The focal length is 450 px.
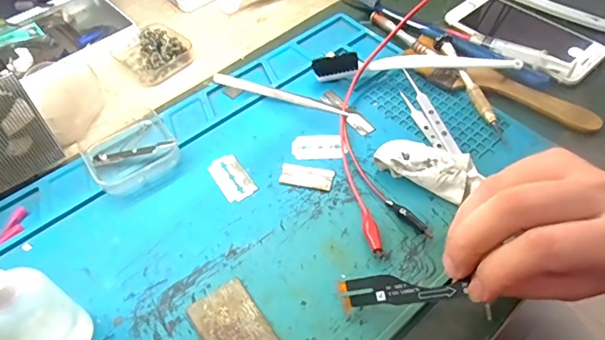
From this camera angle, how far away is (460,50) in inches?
15.78

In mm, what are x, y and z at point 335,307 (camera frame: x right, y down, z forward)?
(20, 84, 274)

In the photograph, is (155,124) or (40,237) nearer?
(40,237)

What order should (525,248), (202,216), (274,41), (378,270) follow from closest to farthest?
1. (525,248)
2. (378,270)
3. (202,216)
4. (274,41)

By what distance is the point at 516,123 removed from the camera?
14.07 inches

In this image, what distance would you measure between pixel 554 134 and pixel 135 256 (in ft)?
1.066

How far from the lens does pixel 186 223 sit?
31.4 centimetres

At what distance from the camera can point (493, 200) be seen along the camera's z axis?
0.217 meters

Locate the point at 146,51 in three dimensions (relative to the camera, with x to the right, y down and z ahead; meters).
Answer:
(-0.147, -0.112, 0.425)

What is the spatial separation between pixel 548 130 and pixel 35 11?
1.611ft

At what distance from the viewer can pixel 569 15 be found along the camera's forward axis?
438 mm

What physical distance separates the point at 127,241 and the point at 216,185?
7.2 cm

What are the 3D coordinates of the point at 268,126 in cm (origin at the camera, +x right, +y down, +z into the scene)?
(-2.8, -3.5, 36.6)

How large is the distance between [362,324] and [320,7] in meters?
0.327

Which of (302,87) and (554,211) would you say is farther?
(302,87)

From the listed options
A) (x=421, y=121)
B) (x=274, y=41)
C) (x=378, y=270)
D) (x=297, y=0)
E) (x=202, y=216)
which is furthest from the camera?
(x=297, y=0)

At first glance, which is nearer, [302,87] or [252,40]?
[302,87]

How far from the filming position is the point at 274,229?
30.9cm

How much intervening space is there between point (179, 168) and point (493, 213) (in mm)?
223

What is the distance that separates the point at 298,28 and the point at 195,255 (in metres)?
0.254

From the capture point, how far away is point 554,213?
0.686 ft

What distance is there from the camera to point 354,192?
0.323m

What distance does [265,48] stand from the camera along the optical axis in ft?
1.410
